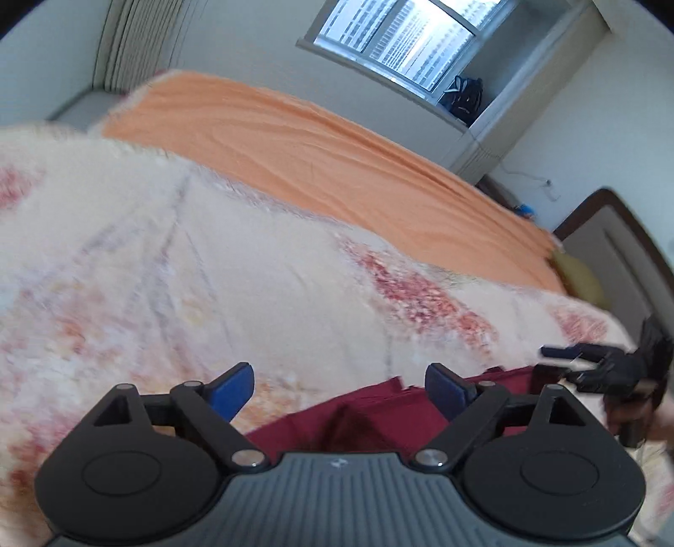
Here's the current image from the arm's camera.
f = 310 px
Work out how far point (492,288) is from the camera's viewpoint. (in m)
0.517 m

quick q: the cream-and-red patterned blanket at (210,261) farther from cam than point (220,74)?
no

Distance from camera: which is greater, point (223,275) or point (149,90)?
point (149,90)

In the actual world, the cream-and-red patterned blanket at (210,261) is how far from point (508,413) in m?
0.197 m

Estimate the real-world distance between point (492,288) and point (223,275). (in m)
0.471 m

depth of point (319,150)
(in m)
0.735 m

